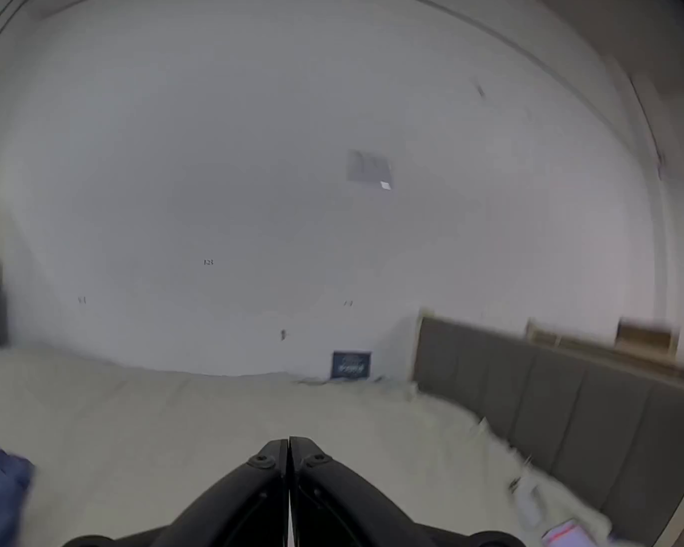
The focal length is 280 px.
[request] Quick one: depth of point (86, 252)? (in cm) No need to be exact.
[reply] about 94 cm
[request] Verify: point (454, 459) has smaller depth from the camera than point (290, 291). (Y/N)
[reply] Y
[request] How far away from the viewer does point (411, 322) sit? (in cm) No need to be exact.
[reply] about 130 cm
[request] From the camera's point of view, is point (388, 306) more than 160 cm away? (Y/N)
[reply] N
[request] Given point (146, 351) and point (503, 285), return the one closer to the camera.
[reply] point (146, 351)
